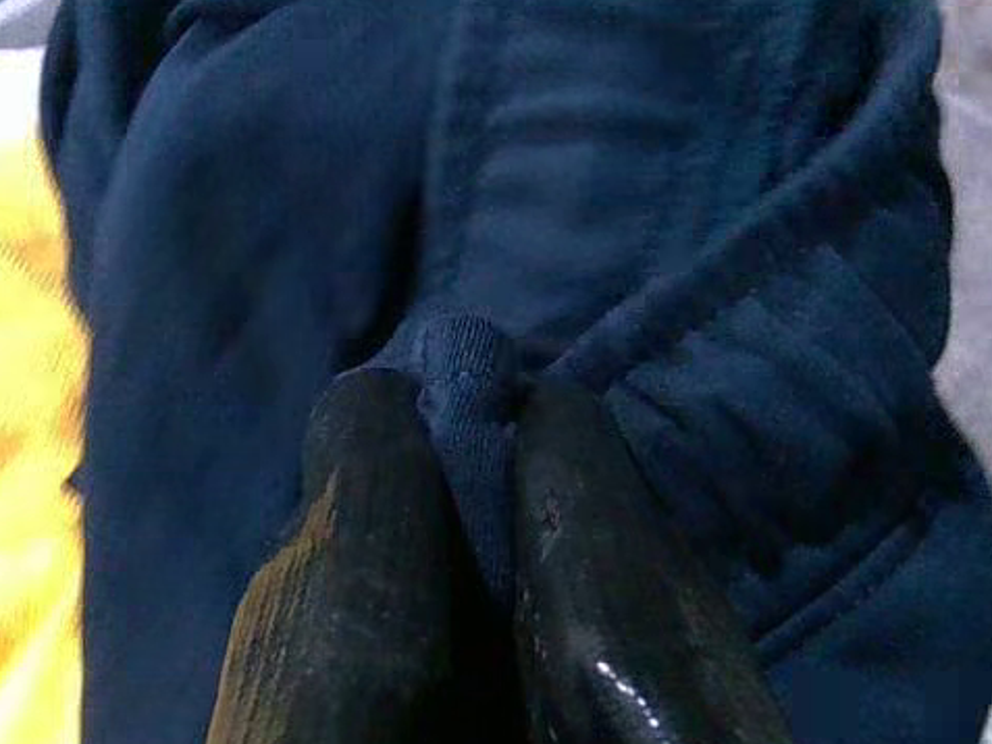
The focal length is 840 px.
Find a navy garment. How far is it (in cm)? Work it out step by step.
Position in the image: (483, 134)
Edges: (93, 372), (929, 369)
Span in the image = sqrt((929 - 93)^2 + (372 - 369)^2) = 836 px
Physical span ≈ 11.8 cm
Distance from the camera = focal length * physical span / span in the image = 840 * 11.8 / 836 = 11.9 cm
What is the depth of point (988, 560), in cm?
9.3
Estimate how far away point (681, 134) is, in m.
0.108
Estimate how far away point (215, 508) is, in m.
0.121
